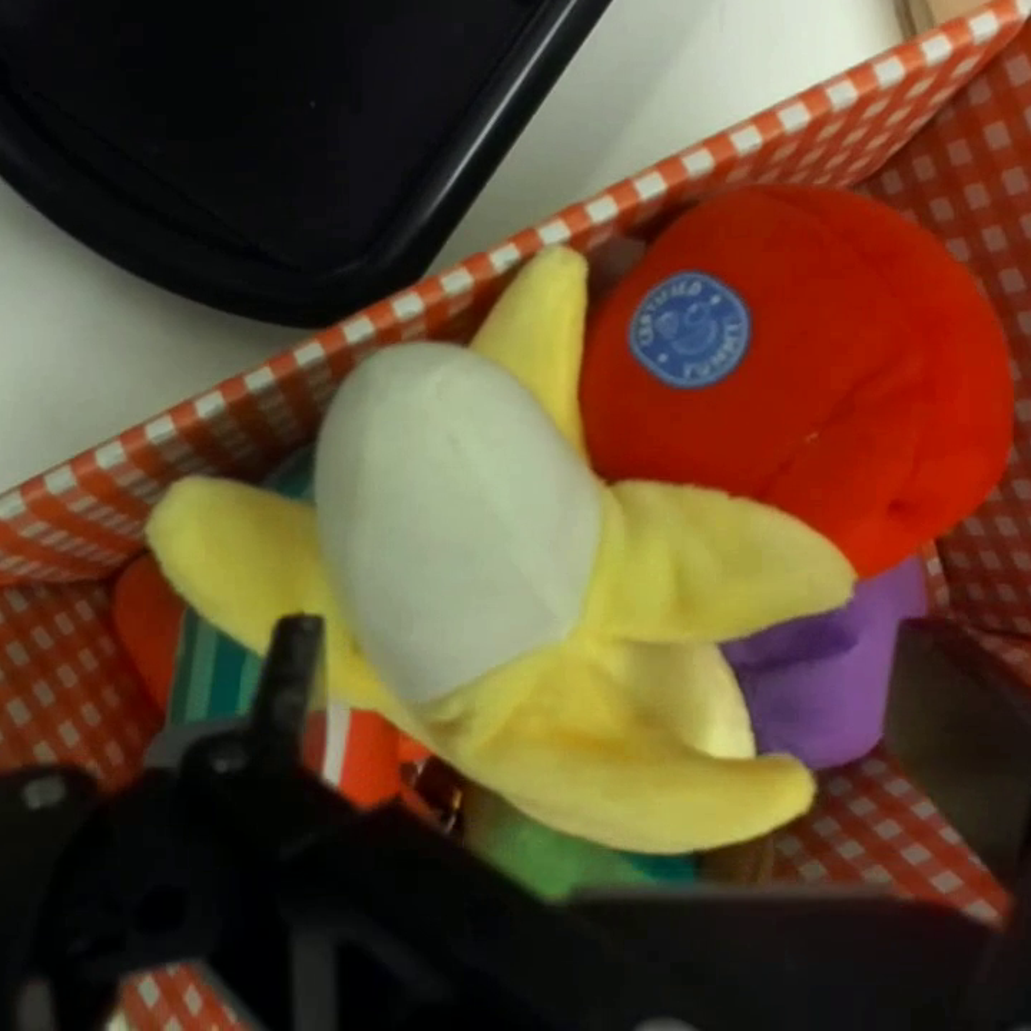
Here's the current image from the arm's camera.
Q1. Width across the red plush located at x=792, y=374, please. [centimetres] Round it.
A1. 8

